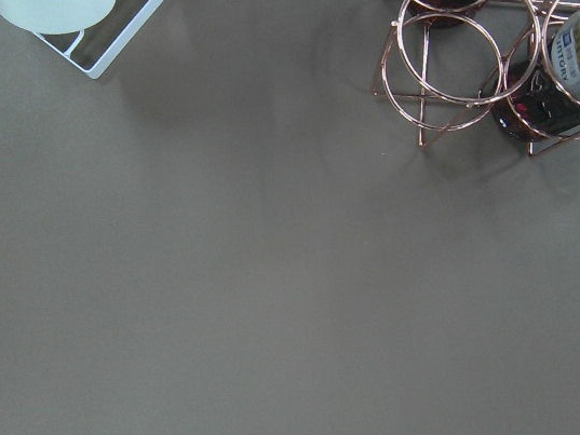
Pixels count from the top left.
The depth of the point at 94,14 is 13.0 inches.
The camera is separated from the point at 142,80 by 16.5 inches.
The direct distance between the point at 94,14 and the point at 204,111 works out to 4.3 inches.
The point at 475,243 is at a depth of 15.5 inches.
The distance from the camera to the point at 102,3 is 13.0 inches.
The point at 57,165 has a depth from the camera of 16.2 inches.
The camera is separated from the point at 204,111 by 16.3 inches.
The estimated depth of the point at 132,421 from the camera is 15.2 inches.
